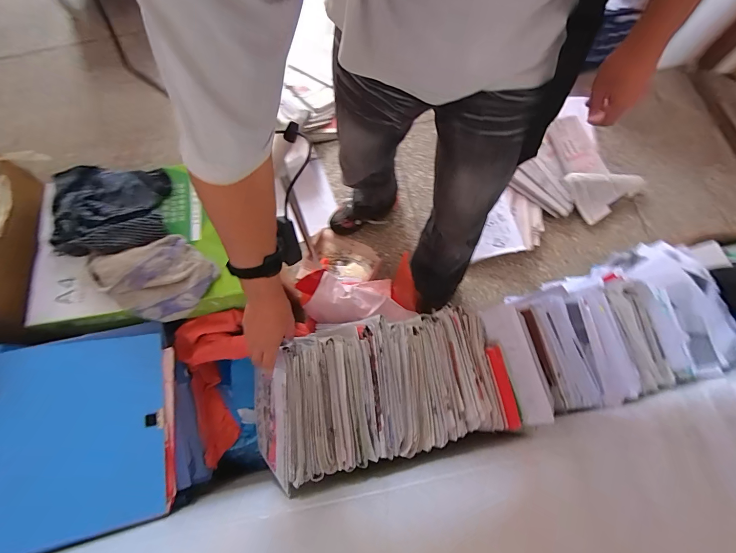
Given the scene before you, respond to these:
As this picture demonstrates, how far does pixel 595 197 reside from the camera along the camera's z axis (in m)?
1.189

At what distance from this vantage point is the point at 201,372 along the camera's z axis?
2.573ft

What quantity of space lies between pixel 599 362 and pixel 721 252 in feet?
2.060

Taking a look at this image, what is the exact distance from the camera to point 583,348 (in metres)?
0.729

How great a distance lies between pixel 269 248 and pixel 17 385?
0.554m

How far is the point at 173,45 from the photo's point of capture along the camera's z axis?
24.6 cm

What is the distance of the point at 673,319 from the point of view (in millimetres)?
795

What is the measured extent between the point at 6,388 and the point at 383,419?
651 mm

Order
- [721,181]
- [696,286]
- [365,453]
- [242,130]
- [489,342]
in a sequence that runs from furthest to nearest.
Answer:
1. [721,181]
2. [696,286]
3. [489,342]
4. [365,453]
5. [242,130]

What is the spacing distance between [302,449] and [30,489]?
19.51 inches

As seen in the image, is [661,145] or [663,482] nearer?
[663,482]

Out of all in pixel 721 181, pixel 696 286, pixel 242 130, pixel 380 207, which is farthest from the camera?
pixel 721 181

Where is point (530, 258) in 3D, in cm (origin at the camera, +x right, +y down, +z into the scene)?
(56.5, -6.4, 119.4)

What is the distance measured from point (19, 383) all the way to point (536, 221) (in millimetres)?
1383

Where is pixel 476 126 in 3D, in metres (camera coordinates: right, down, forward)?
(0.172, -0.239, 0.547)

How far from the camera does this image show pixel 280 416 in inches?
23.45

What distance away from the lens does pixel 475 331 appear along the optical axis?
0.653 m

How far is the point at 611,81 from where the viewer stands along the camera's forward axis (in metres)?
0.482

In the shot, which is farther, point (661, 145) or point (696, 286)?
point (661, 145)

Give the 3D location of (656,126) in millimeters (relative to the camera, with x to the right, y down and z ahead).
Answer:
(1132, -588, 1348)

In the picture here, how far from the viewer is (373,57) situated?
18.75 inches

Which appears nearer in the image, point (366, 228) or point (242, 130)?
point (242, 130)

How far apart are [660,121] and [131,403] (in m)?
1.981
